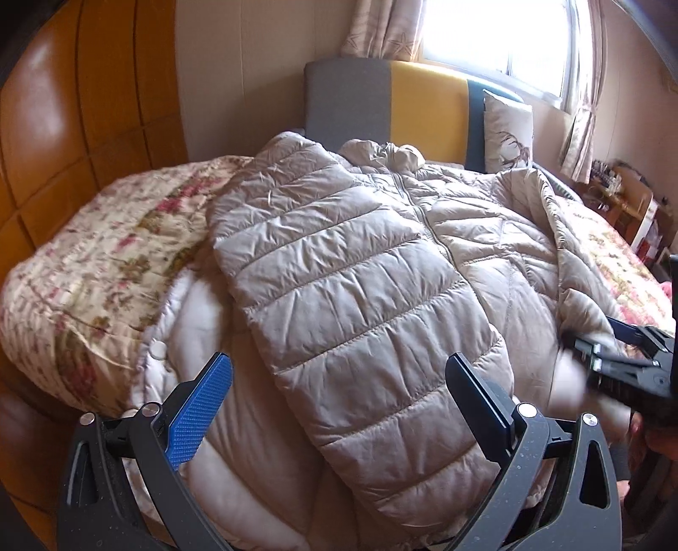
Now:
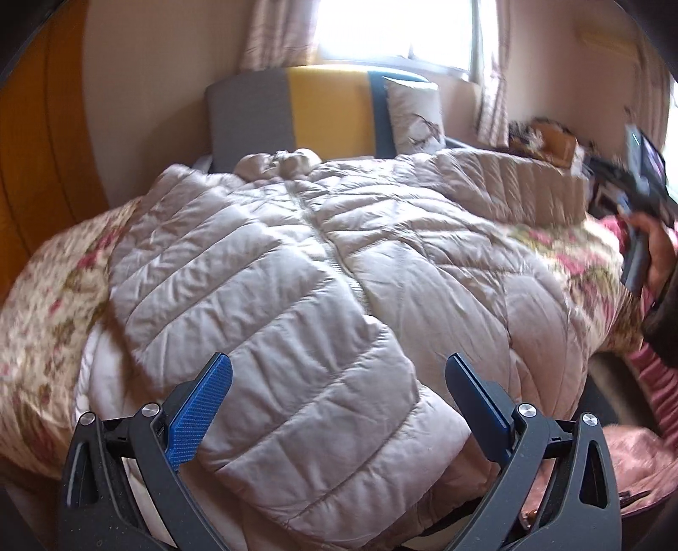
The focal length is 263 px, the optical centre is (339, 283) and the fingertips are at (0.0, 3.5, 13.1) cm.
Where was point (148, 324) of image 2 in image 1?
[270, 284]
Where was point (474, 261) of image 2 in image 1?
[564, 296]
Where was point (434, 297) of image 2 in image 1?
[534, 320]
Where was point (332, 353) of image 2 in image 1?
[460, 350]
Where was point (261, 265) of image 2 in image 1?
[402, 254]
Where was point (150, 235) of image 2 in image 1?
[266, 194]
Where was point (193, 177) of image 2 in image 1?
[316, 148]
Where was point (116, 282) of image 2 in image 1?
[223, 232]
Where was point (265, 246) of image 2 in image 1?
[404, 236]
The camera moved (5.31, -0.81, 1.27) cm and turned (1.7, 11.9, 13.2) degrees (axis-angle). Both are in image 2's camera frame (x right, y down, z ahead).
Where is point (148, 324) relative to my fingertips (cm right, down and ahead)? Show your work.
Match in image 1: (270, 284)
Lens distortion: too large to triangulate
Estimated depth ~ 14.3 cm
Right of the camera ~ -13.0 cm
Down from the camera ~ 2.8 cm
Offset = (right, down, depth) - fingertips = (-13.0, 2.8, 14.3) - (0.0, 3.5, 13.1) = (-13.0, -0.7, 1.2) cm
Between the fingers? no
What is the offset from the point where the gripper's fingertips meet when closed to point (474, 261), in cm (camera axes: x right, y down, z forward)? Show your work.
Match in image 1: (564, 296)
Lens distortion: too large to triangulate
Estimated depth ~ 21.8 cm
Right of the camera ~ 12.4 cm
Down from the camera ~ -2.0 cm
Offset = (right, down, depth) - fingertips = (12.4, -2.0, 21.8) - (0.0, 3.5, 13.1) = (12.4, -5.5, 8.7) cm
Between the fingers? no
